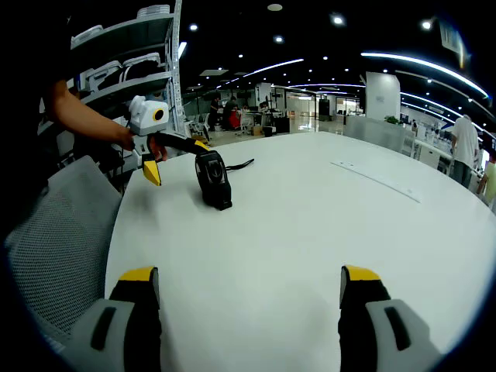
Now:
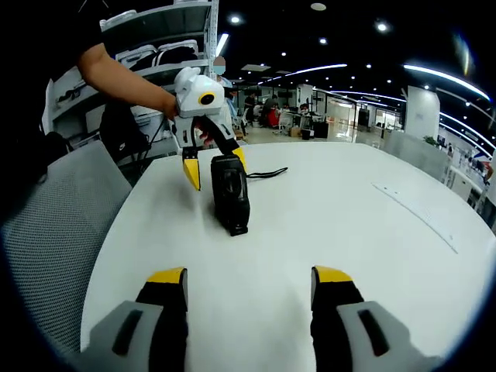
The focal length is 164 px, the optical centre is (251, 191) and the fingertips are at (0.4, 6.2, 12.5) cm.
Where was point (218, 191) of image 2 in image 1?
[203, 179]
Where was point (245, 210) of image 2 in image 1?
[227, 190]
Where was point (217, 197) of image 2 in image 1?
[202, 185]
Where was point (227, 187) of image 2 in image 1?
[212, 173]
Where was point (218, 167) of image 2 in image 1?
[203, 160]
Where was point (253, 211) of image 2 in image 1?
[233, 192]
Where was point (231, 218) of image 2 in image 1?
[217, 198]
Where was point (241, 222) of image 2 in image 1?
[226, 198]
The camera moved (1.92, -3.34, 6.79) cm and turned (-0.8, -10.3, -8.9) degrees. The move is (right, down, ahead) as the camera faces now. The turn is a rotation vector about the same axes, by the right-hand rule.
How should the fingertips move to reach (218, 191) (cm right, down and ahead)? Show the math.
Match in image 1: (203, 179)
Lens distortion: small
With the camera's turn undone = (203, 179) rotated by (0.8, 10.3, 8.9) degrees = (236, 172)
Disparity in y = 172 - 191 = -19 px
Pixels from centre = 172 - 191 = -19 px
Depth = (focal length * move down - pixels from centre * move ahead) / disparity = (164 * (-3.34) - (-19) * 6.79) / (-19) = (-547.76 - (-129.01)) / (-19) = -418.75 / (-19) = 22.0 cm
Right of the camera = (x - centre x) * depth / focal length = (218 - 251) * 22.0 / 164 = -4.4 cm
Down from the camera = (y - centre y) * depth / focal length = (191 - 191) * 22.0 / 164 = 0.0 cm
From the fingertips = (right, down, depth) - fingertips = (-4.4, 0.0, 22.0) - (0.4, 6.2, 12.5) = (-4.8, -6.2, 9.5) cm
Is that point where the fingertips would close? no
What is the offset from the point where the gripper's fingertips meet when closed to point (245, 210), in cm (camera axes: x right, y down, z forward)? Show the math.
Match in image 1: (227, 190)
Lens distortion: small
With the camera's turn undone = (227, 190) rotated by (0.8, 10.3, 8.9) degrees = (257, 186)
Disparity in y = 186 - 210 = -24 px
Pixels from centre = 186 - 191 = -5 px
Depth = (focal length * move down - pixels from centre * move ahead) / disparity = (164 * (-3.34) - (-5) * 6.79) / (-24) = (-547.76 - (-33.95)) / (-24) = -513.81 / (-24) = 21.4 cm
Right of the camera = (x - centre x) * depth / focal length = (245 - 251) * 21.4 / 164 = -0.8 cm
Down from the camera = (y - centre y) * depth / focal length = (210 - 191) * 21.4 / 164 = 2.5 cm
From the fingertips = (right, down, depth) - fingertips = (-0.8, 2.5, 21.4) - (0.4, 6.2, 12.5) = (-1.2, -3.7, 8.9) cm
Is that point where the fingertips would close? no
